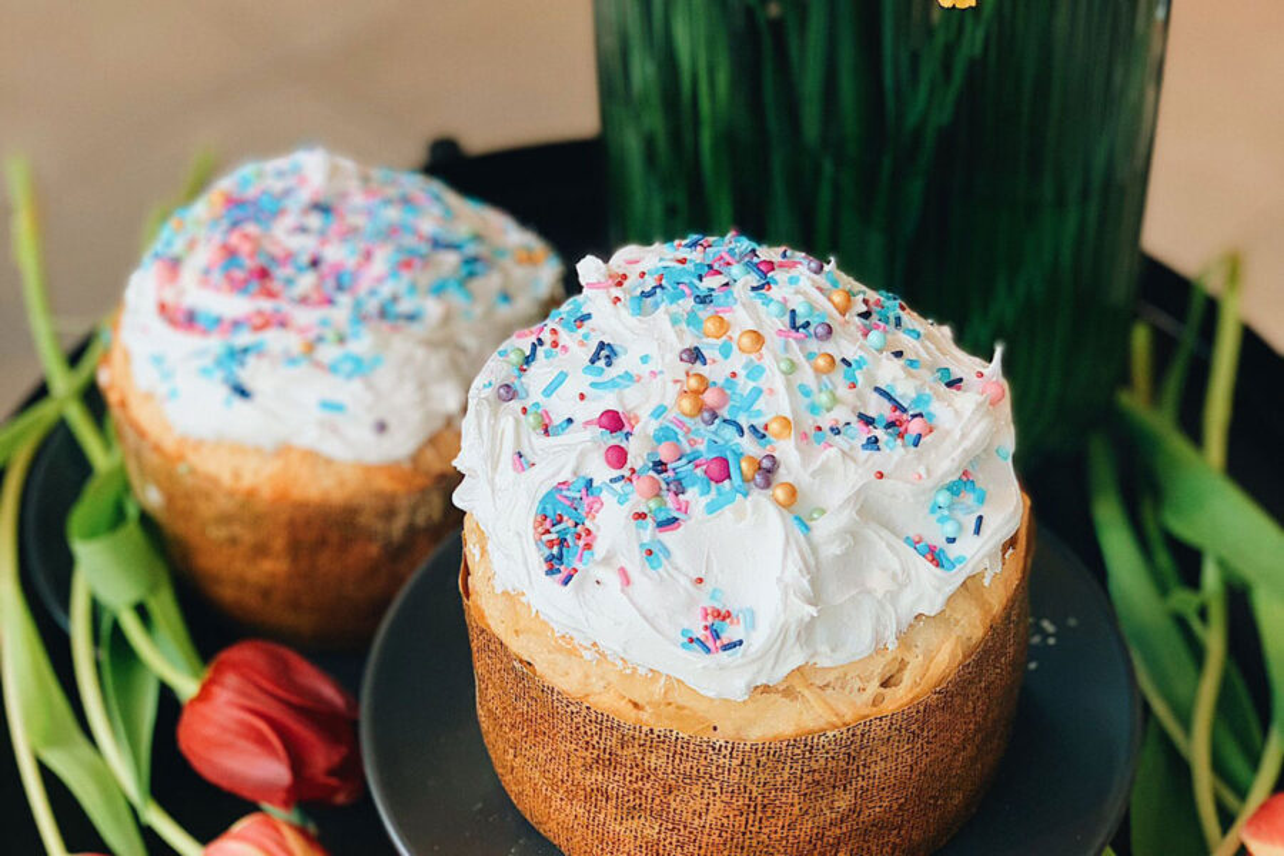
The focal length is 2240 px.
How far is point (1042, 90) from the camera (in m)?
0.598
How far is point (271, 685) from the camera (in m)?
0.582
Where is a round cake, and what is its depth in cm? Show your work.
Position in the image: (314, 380)
Opposite edges: (228, 611), (391, 170)
Span in pixels = sqrt((391 - 228)^2 + (611 - 170)^2) = 470 px
Real span: about 13.1 cm
Distance from the camera = focal length * real span / span in pixels = 2240 * 13.1 / 470 = 62.4 cm
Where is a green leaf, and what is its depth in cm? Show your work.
Position in the image: (1152, 614)
Opposite edges: (1089, 440), (1240, 791)
Span in pixels = sqrt((1240 - 1089)^2 + (791 - 440)^2) = 382 px
Real span: about 10.6 cm
Distance from the camera = focal length * real span / span in pixels = 2240 * 10.6 / 382 = 62.2 cm
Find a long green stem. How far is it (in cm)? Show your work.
Position in the image: (1207, 701)
Opposite edges: (1207, 843), (1213, 558)
Span in pixels = sqrt((1213 - 1207)^2 + (843 - 558)^2) = 285 px
Real span: about 7.6 cm
Distance from the camera = focal length * real span / span in pixels = 2240 * 7.6 / 285 = 59.7 cm
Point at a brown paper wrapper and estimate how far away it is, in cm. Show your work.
Position in the image: (287, 547)
Opposite edges: (136, 495), (407, 575)
Span in pixels = sqrt((407 - 136)^2 + (575 - 495)^2) = 283 px
Real span: about 7.9 cm
Distance from the camera = focal length * real span / span in pixels = 2240 * 7.9 / 283 = 62.5 cm
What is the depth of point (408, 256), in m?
0.633
